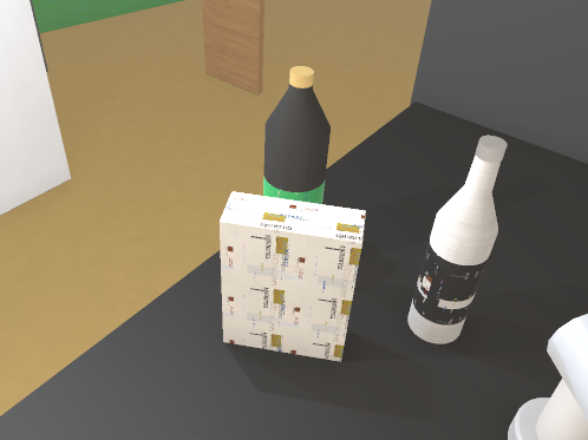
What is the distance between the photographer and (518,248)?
967 millimetres

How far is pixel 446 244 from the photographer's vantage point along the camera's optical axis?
0.696m

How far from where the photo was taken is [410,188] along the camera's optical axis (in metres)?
1.086

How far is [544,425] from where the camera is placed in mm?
639

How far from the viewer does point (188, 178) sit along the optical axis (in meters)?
2.206

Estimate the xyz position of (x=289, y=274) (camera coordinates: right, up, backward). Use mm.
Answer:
(-5, -64, -677)

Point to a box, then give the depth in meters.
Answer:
(288, 274), 0.677 meters

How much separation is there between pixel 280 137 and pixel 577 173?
28.20 inches

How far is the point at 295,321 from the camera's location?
72.7cm

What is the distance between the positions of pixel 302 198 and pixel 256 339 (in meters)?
0.201

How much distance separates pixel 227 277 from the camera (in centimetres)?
69.8

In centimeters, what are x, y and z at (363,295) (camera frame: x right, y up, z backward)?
(10.3, -11.3, -86.1)

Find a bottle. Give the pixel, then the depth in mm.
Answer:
(458, 250), 691 mm

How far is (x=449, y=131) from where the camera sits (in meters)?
1.261

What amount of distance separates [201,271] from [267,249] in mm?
252

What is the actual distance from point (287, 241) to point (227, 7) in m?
2.222
